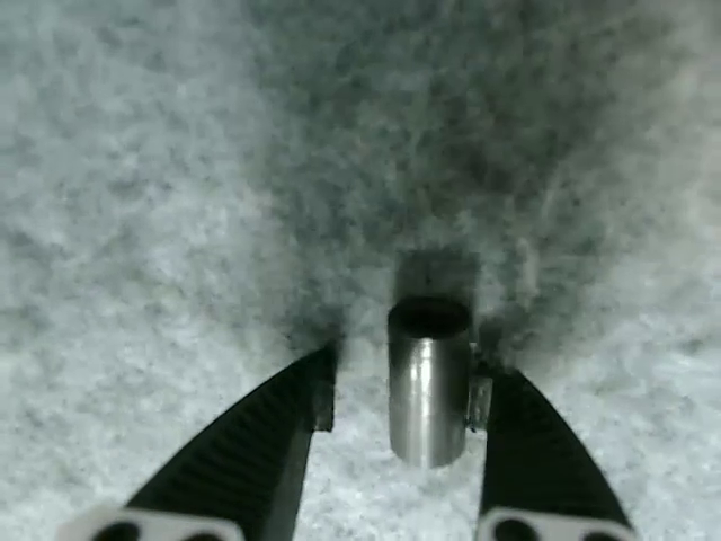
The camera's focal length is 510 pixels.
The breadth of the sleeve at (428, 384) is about 1.8 centimeters.
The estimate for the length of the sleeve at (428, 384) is 3.8 centimeters.
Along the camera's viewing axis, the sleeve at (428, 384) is 10.6 centimeters out.
